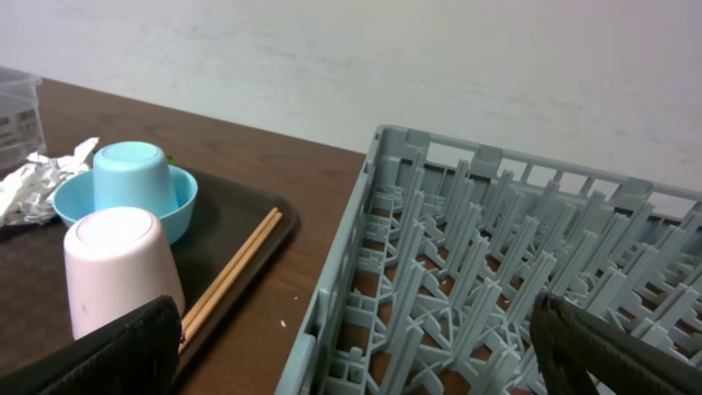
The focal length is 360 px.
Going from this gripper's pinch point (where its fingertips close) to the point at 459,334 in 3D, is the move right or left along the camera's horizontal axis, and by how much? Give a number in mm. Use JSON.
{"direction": "right", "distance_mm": 86}

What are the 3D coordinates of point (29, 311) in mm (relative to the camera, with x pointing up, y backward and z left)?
(-86, -262, 237)

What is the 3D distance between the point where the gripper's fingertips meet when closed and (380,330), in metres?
0.214

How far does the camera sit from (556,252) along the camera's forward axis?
0.419 metres

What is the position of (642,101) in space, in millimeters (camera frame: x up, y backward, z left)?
(133, -497, -416)

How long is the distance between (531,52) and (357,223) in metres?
0.393

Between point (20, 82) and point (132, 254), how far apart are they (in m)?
0.330

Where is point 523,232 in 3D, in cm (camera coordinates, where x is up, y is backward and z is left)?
(-3.7, -35.9, -17.8)

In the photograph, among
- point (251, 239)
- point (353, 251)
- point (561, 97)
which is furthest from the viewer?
point (561, 97)

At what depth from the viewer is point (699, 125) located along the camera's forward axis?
19.50 inches

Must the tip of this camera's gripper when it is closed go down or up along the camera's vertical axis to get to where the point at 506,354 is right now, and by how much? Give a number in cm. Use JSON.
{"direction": "down", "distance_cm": 7.2}

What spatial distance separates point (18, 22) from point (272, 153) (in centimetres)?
55.8

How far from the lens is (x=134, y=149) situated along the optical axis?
318mm

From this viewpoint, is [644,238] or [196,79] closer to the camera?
[644,238]

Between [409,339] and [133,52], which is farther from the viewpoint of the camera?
[133,52]

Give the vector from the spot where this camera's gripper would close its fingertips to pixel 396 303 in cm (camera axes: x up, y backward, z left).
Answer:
(-4.6, -17.4, -3.7)

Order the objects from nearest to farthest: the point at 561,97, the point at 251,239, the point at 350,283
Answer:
the point at 350,283
the point at 251,239
the point at 561,97

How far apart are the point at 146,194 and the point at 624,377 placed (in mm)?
332

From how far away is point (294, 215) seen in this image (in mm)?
417

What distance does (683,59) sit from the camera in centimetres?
46.6

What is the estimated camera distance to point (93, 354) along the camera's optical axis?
0.067 m

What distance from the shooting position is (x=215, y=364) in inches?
9.84

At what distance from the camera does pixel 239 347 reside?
265mm

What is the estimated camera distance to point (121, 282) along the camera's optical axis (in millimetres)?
217

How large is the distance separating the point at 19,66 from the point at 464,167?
862mm

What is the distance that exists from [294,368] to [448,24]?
502mm
